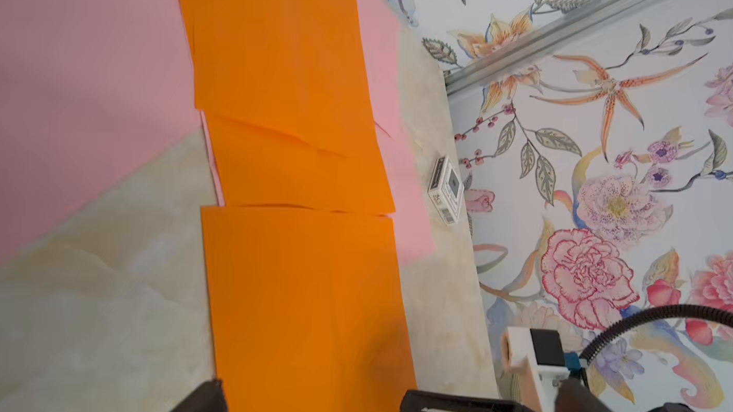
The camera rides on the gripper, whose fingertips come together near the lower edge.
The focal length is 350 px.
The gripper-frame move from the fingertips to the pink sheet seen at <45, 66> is 16.2cm to the left, 6.9cm up and 11.1cm forward.
